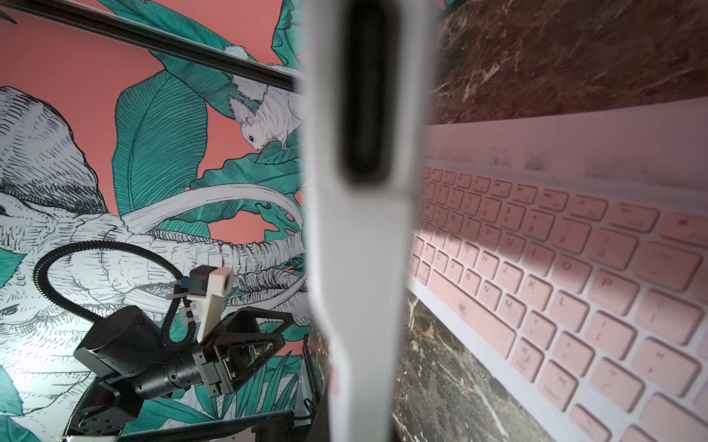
From the viewpoint of this photo, point (500, 354) is 0.15 metres away.
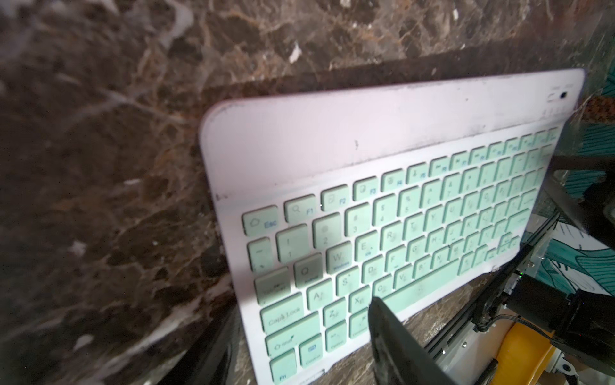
From the viewpoint of this photo, point (252, 79) is 0.07 metres away.
